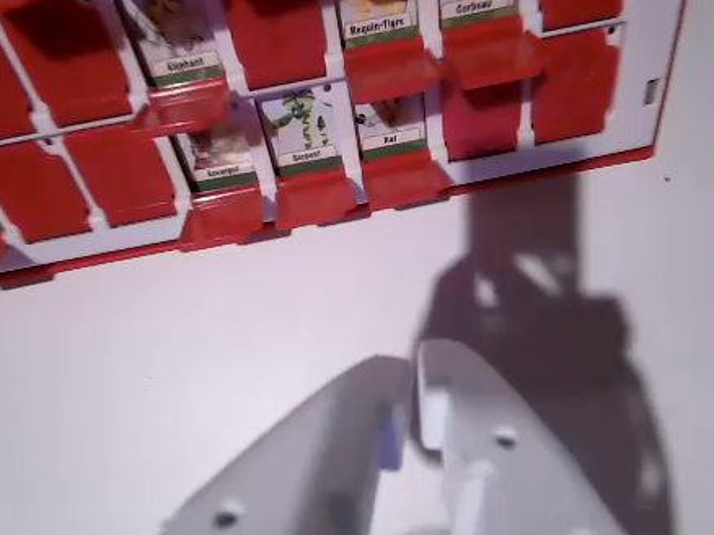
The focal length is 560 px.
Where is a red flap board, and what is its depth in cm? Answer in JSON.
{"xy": [31, 183], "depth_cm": 19.5}
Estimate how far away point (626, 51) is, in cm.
18.7
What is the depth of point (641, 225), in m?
0.218
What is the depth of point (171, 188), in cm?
20.2
